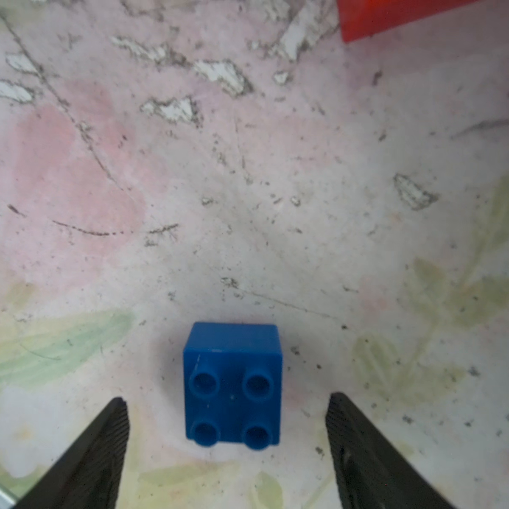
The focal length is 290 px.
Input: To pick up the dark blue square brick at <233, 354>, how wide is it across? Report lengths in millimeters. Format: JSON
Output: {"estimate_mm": 30}
